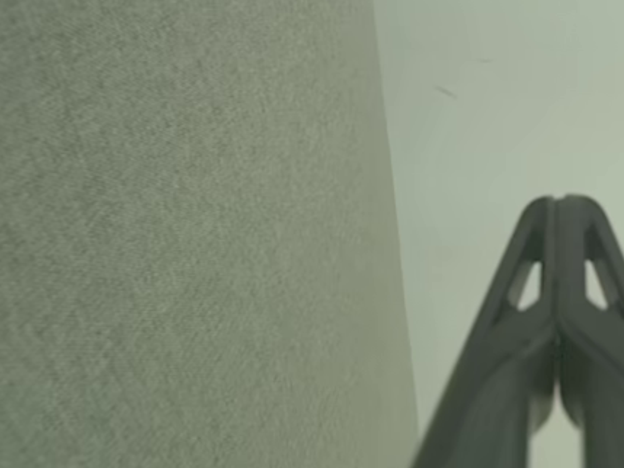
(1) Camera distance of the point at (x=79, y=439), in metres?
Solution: Around 0.182 m
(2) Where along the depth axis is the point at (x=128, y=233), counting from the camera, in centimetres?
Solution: Around 18.6 cm
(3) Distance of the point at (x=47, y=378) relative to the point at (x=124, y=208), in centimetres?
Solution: Around 3.8 cm
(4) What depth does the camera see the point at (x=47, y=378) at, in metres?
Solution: Around 0.170 m
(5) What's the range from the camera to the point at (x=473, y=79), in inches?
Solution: Around 22.6 in
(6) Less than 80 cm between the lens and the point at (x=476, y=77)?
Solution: Yes
